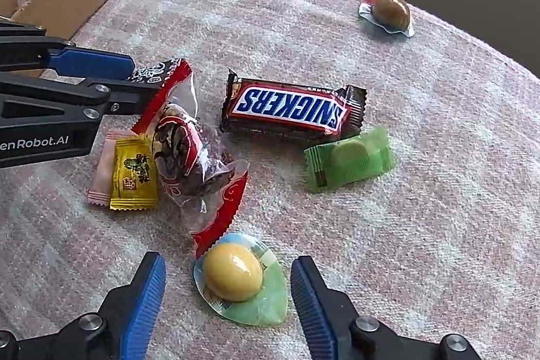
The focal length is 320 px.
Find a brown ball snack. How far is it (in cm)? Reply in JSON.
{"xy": [390, 10], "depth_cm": 16.3}
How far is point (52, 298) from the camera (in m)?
0.168
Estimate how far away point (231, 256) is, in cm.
14.0
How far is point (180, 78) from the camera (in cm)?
15.4
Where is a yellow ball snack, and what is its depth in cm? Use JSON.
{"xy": [232, 270], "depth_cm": 13.7}
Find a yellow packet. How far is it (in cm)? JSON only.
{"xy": [135, 170], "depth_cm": 17.1}
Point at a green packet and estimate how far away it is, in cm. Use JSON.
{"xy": [361, 156], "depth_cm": 14.5}
